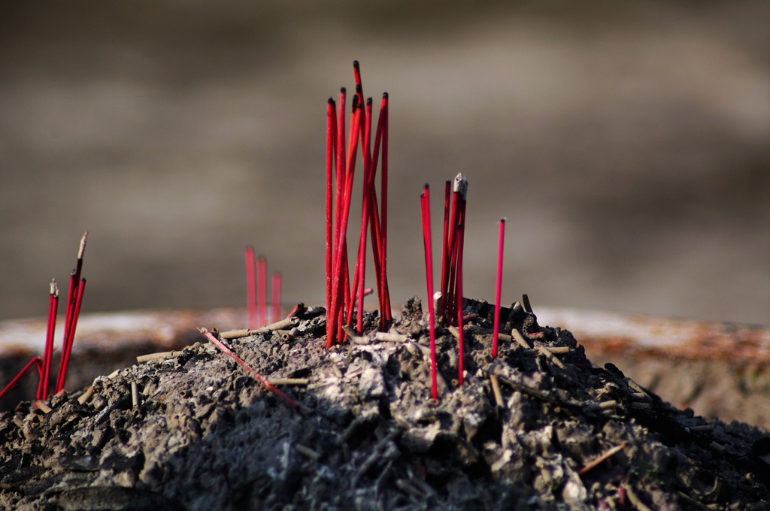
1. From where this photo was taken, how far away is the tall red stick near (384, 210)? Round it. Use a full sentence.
The z-distance from the camera to the tall red stick near (384, 210) is 0.26 metres.
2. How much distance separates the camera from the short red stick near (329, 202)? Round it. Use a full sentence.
The short red stick near (329, 202) appears at a camera distance of 0.25 metres.
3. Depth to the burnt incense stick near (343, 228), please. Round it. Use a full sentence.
From the lens, the burnt incense stick near (343, 228) is about 0.25 metres away.
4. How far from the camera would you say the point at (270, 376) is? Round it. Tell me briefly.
The depth of the point at (270, 376) is 0.25 metres.
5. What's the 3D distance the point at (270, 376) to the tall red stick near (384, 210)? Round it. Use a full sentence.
The real-world distance between the point at (270, 376) and the tall red stick near (384, 210) is approximately 0.06 metres.
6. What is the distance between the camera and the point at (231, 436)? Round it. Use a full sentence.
The camera sees the point at (231, 436) at a depth of 0.23 metres.
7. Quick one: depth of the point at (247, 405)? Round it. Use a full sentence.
The z-distance from the camera to the point at (247, 405) is 0.24 metres.
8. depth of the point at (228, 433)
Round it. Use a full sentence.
Along the camera's viewing axis, the point at (228, 433) is 0.23 metres out.
